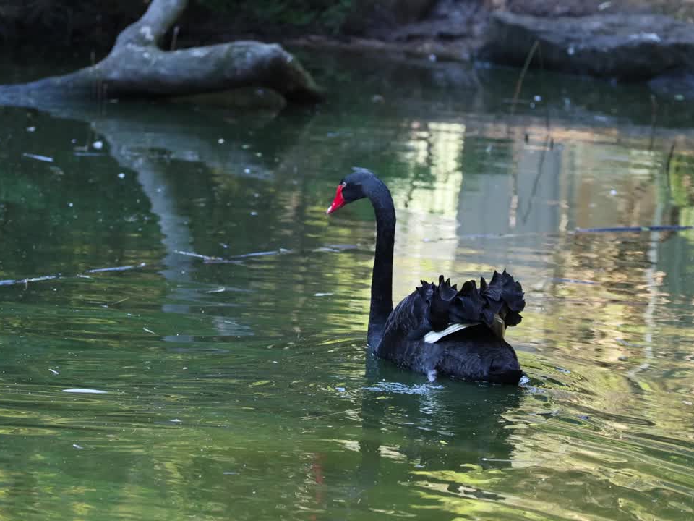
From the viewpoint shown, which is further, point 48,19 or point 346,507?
point 48,19

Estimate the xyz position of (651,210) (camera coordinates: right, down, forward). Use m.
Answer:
(2.56, -0.42, 20.08)

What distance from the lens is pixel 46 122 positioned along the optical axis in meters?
27.1

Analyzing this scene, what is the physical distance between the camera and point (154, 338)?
38.3ft

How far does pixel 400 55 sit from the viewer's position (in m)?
48.7

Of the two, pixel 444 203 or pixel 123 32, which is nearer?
pixel 444 203

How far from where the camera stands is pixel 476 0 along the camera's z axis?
53.1 metres

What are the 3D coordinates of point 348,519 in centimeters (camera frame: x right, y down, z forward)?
(0, 81, 751)

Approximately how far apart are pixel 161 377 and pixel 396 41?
4184 centimetres

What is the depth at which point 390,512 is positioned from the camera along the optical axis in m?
7.66

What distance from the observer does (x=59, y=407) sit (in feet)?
30.7

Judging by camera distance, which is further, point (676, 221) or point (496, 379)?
point (676, 221)

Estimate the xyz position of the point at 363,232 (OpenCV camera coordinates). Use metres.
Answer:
(0.12, -0.21, 17.66)

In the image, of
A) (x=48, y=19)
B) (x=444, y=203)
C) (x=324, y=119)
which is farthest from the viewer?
(x=48, y=19)

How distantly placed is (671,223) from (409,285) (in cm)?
516

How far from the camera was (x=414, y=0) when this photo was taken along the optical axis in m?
52.2

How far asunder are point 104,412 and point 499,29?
3730 centimetres

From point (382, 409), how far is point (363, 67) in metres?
33.9

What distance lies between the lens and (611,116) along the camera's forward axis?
33.1 m

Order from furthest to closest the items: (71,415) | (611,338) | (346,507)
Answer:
1. (611,338)
2. (71,415)
3. (346,507)

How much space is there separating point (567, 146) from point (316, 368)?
16150 mm

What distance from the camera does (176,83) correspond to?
2974 centimetres

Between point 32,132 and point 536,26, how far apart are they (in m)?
20.6
